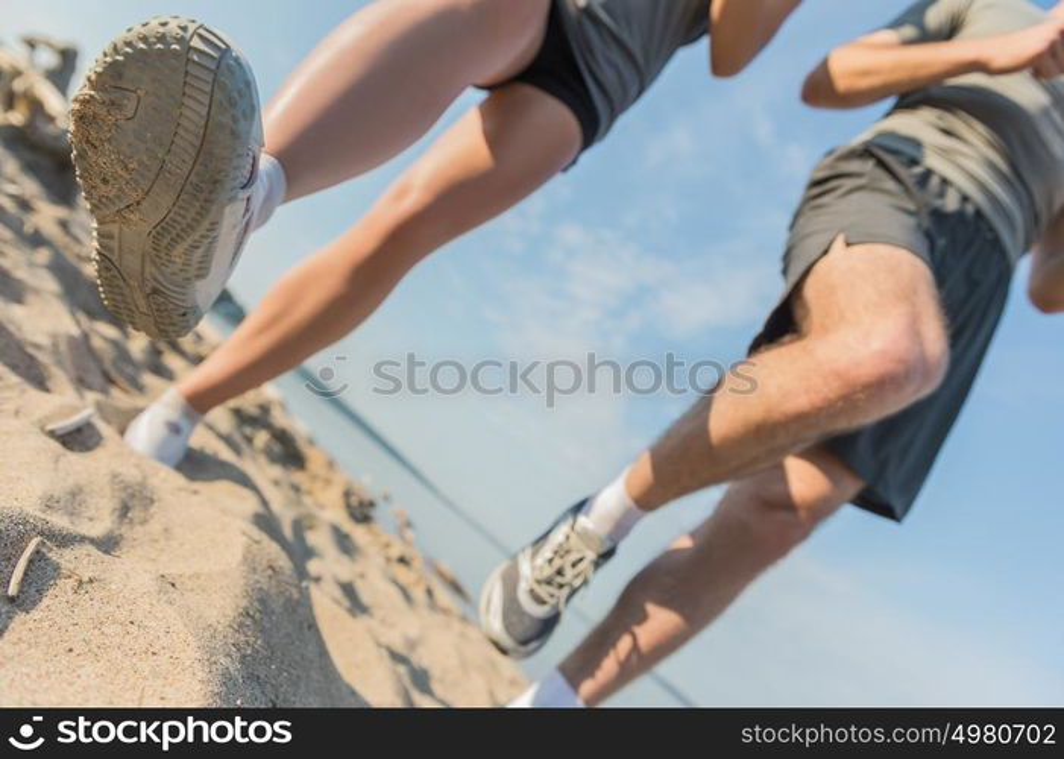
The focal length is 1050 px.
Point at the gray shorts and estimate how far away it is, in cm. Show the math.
Pixel: (961, 283)
Edges: (888, 152), (903, 516)
Span in the image = sqrt((903 - 888)^2 + (516 - 152)^2) = 364 px
Real span: about 43.2 cm
Depth = focal length * real span / span in the image = 1050 * 43.2 / 364 = 124.6 cm
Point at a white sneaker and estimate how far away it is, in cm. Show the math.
Pixel: (167, 169)
Edges: (161, 336), (173, 17)
Span in the image = sqrt((173 - 161)^2 + (336 - 17)^2) = 319 px
Real span: about 25.6 cm
Depth = focal length * real span / span in the image = 1050 * 25.6 / 319 = 84.3 cm
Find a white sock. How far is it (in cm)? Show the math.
Pixel: (164, 428)
Edges: (141, 454), (187, 403)
Span in the image = sqrt((187 - 141)^2 + (454 - 403)^2) = 69 px
Real span: about 8.1 cm
Depth = focal length * real span / span in the image = 1050 * 8.1 / 69 = 123.3 cm
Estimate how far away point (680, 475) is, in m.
1.183
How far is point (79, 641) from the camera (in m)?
0.781
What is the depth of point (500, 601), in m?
1.304
